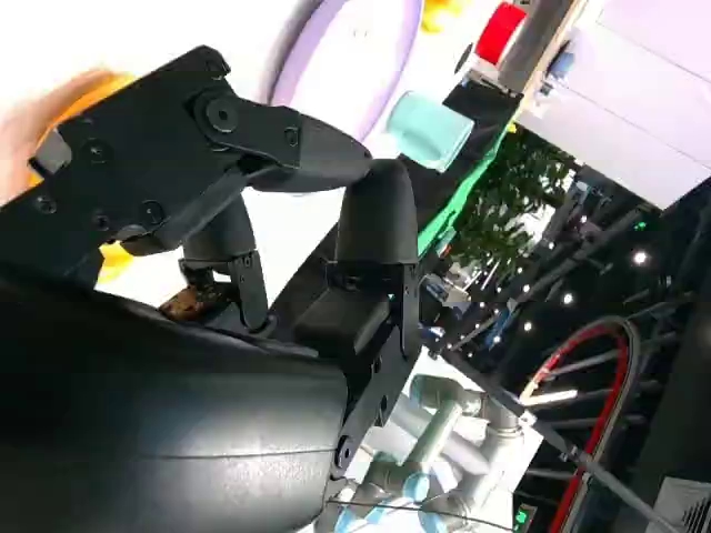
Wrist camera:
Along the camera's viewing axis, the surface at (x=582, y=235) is 4.7 metres out.
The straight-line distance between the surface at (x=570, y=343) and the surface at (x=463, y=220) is 1.8 metres.
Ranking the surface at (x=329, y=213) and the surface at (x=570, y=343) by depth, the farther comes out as the surface at (x=570, y=343).
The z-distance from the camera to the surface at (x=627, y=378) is 3.8 metres.
